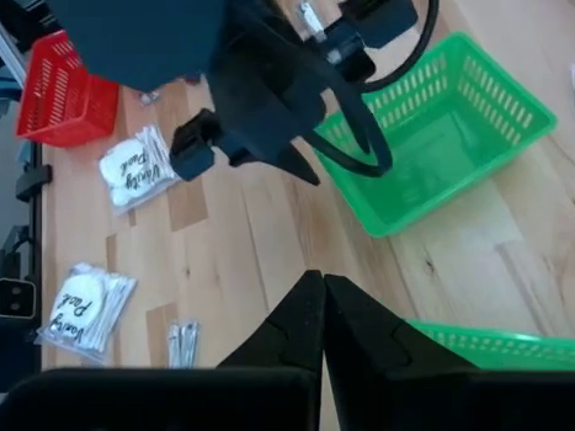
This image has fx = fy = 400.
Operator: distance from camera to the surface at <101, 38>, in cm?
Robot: 15.1 cm
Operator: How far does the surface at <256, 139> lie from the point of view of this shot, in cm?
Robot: 21.5 cm
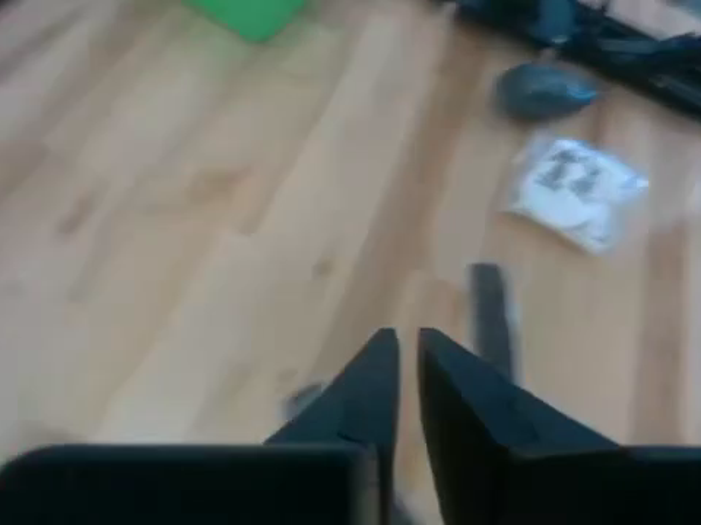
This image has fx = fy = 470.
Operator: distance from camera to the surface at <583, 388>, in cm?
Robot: 31.8 cm
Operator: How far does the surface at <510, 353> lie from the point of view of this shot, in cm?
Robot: 31.8 cm
